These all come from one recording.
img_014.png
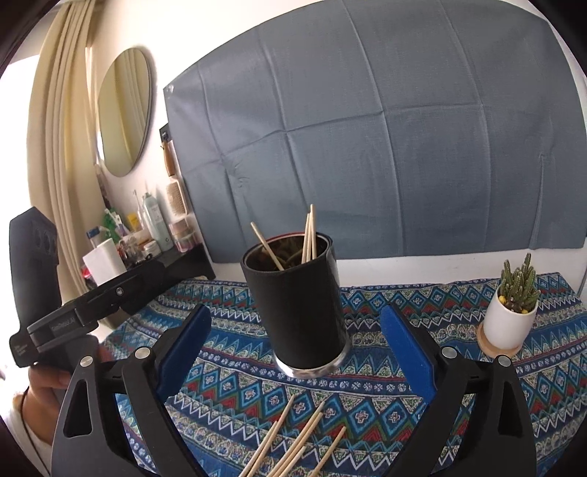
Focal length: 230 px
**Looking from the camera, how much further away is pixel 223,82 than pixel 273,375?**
16.3cm

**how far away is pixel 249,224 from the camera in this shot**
58.9cm

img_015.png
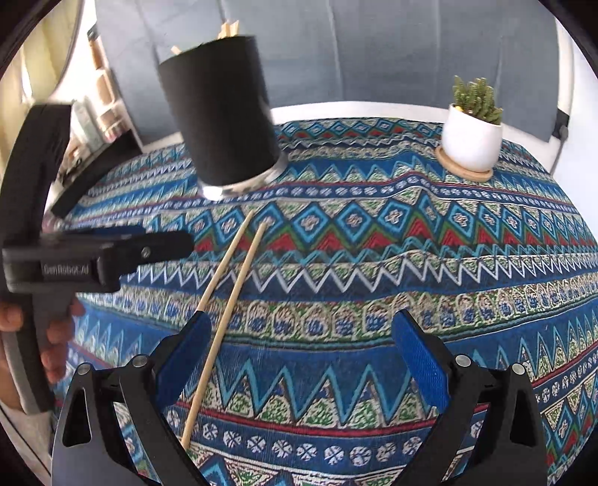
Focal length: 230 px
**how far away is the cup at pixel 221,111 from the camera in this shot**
17.4cm

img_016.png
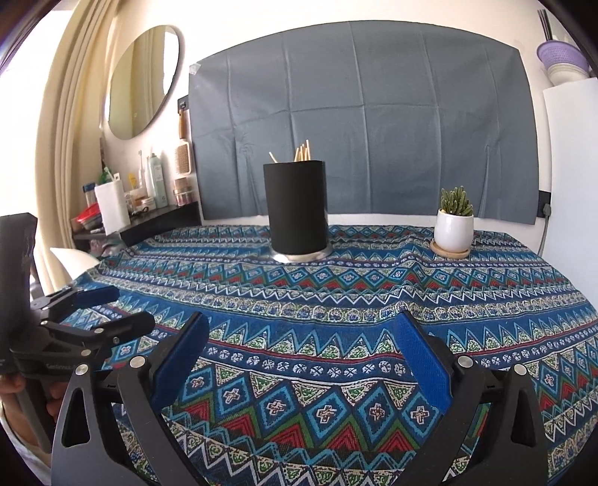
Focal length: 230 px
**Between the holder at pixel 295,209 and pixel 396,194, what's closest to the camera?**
the holder at pixel 295,209

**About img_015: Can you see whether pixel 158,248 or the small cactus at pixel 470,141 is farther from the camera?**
the small cactus at pixel 470,141

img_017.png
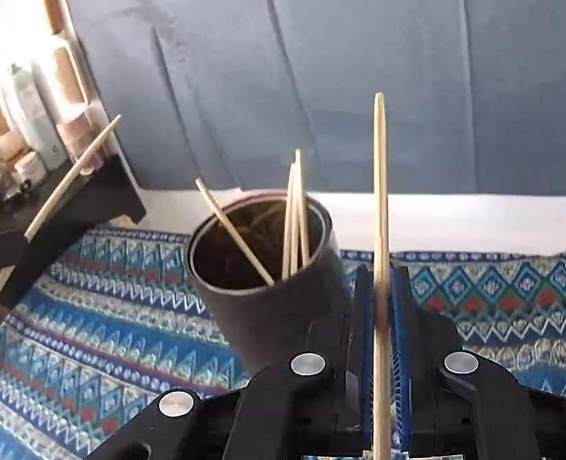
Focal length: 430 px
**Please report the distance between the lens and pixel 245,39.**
46.9cm

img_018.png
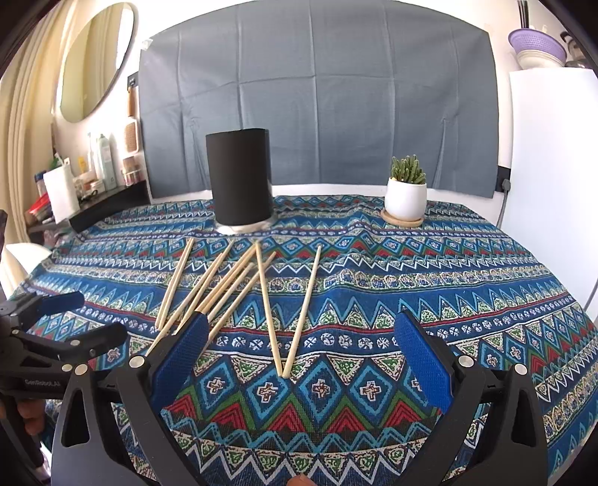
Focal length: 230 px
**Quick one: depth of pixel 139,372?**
5.7cm

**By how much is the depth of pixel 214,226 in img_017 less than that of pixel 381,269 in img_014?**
15.5cm

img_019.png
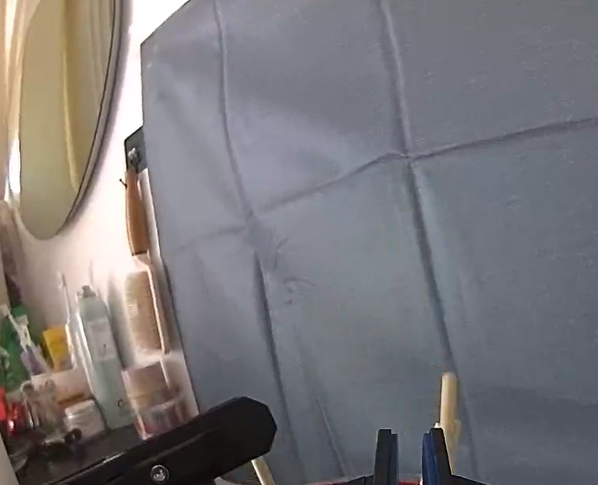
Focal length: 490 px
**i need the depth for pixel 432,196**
36.1cm

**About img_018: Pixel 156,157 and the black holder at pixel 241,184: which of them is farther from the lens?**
pixel 156,157

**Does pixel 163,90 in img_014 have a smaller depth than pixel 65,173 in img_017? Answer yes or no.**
yes

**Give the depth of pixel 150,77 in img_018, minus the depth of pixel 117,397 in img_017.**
7.0cm

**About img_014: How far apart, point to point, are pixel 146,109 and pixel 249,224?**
56.0cm

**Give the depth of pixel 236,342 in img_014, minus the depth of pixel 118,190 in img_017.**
-38.9cm

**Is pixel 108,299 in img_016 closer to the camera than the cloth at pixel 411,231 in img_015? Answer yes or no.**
no

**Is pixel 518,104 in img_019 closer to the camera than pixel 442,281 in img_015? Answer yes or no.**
no

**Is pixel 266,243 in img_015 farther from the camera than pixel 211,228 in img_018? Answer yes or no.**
no

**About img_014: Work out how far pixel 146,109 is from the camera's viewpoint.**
54.9cm

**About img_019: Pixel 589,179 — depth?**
28.0cm

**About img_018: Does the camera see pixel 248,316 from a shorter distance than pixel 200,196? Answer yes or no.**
yes

